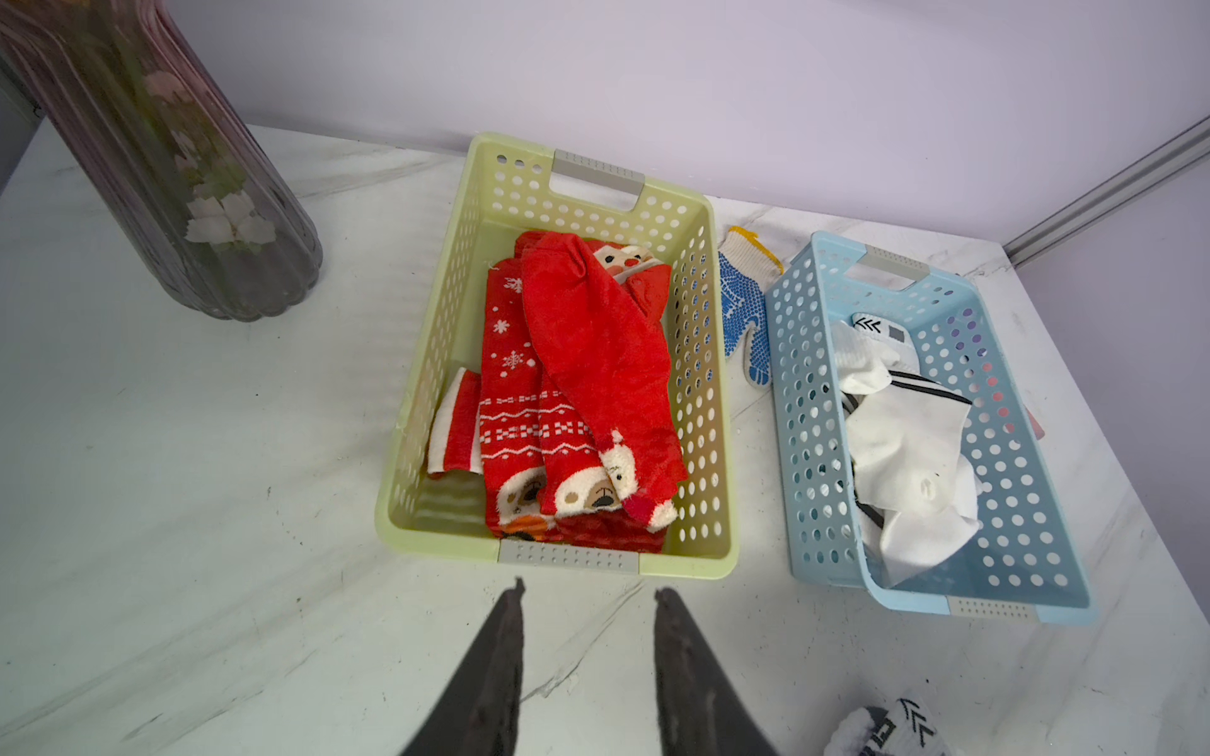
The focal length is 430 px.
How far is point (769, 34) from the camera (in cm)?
38.6
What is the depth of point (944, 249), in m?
0.603
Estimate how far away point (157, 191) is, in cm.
22.1
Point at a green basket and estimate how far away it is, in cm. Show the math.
Position in the image: (430, 513)
Opposite edges: (553, 565), (597, 162)
Span in pixels = √((597 − 553)² + (565 − 162)²) = 405 px
Physical span ≈ 29.1 cm
Distance = focal length × physical span ÷ span in pixels = 430 × 29.1 ÷ 405 = 30.9 cm
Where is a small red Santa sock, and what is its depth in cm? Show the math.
Position in the image: (599, 342)
Opposite edges: (541, 238), (680, 481)
Span in pixels = √((680 − 541)² + (481 − 238)²) = 280 px
Physical span ≈ 18.5 cm
Distance = focal length × physical span ÷ span in pixels = 430 × 18.5 ÷ 280 = 28.4 cm
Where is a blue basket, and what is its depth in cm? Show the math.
Position in the image: (1014, 573)
Opposite edges: (909, 259), (945, 614)
Span in pixels = √((945 − 909)² + (614 − 259)²) = 357 px
Physical span ≈ 30.1 cm
Distance = focal length × physical span ÷ span in pixels = 430 × 30.1 ÷ 357 = 36.3 cm
